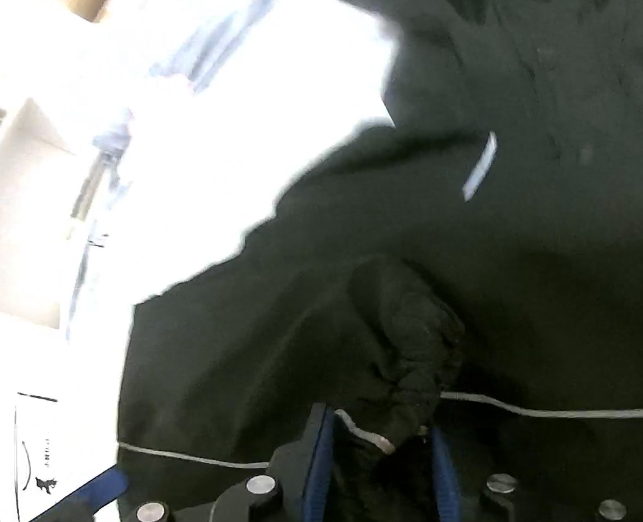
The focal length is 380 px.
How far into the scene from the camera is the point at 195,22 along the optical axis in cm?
61.5

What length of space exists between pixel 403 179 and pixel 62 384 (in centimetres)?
88.0

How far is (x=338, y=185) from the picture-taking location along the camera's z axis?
0.23 metres

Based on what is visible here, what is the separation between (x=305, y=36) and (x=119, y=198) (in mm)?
613

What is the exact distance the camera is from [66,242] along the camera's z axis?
89.2 centimetres

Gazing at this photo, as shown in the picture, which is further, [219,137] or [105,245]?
[105,245]

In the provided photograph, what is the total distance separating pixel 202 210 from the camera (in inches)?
19.28

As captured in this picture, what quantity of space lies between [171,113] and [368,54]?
51.8 centimetres

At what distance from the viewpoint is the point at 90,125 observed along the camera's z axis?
0.86m

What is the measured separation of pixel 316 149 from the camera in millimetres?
359

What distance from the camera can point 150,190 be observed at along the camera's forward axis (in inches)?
27.31

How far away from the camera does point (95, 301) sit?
0.73 meters

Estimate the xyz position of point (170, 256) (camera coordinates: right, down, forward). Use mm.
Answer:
(-228, -12, 530)

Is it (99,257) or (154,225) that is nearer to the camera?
(154,225)

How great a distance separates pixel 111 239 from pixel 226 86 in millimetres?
441

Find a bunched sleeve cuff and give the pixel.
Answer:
(412, 350)

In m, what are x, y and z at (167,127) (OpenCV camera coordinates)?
(-0.339, -0.295, 0.729)

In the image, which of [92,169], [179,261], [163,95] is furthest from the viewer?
[92,169]
